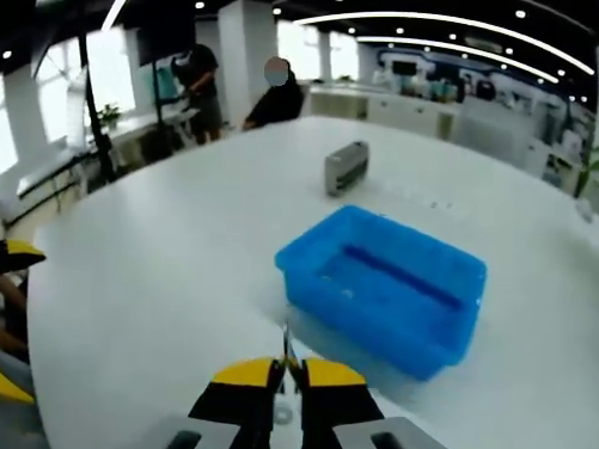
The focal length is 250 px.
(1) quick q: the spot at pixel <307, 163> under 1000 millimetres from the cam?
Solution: Yes
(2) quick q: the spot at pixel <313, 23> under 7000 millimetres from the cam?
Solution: Yes
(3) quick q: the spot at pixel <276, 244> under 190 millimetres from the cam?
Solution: No
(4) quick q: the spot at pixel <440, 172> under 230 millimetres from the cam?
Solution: No
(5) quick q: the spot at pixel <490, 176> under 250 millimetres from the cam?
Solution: No
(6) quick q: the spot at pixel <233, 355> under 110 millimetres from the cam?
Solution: No
